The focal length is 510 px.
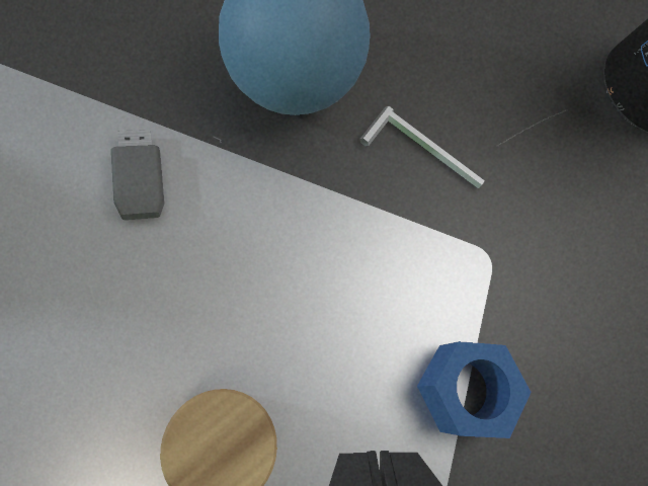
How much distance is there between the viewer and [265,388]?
0.721 ft

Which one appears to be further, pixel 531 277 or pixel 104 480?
pixel 531 277

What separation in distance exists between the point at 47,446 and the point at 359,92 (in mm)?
215

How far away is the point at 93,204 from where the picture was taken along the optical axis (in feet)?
0.74

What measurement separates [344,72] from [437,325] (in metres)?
0.12

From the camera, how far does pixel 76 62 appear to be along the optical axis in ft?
0.80

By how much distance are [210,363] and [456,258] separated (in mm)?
128

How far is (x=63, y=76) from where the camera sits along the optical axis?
0.24 m

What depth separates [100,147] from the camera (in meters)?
0.23

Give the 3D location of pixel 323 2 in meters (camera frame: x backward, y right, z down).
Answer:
(-0.201, 0.000, -0.094)

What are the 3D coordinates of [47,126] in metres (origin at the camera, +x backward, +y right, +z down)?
(-0.231, -0.125, -0.053)

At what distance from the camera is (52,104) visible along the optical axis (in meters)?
0.23

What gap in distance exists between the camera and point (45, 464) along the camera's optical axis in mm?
196

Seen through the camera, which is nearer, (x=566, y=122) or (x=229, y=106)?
(x=229, y=106)

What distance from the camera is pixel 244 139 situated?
25.1 cm

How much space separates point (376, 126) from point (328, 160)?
31mm

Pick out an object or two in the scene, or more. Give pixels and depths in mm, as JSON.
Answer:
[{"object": "hex key", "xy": [419, 140], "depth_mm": 267}, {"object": "plug", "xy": [137, 175], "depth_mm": 223}, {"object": "cylinder", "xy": [219, 441], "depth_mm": 178}, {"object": "ball", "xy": [294, 51], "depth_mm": 203}, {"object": "nut", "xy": [498, 388], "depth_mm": 230}]

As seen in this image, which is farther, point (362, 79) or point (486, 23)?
point (486, 23)
